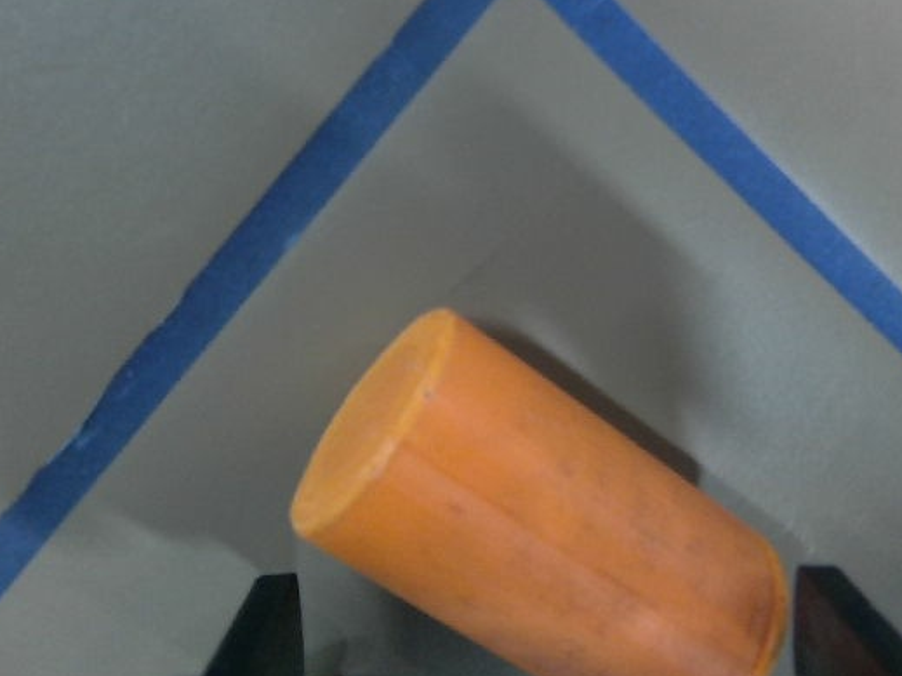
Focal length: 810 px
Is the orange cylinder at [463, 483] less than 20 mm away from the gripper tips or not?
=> No
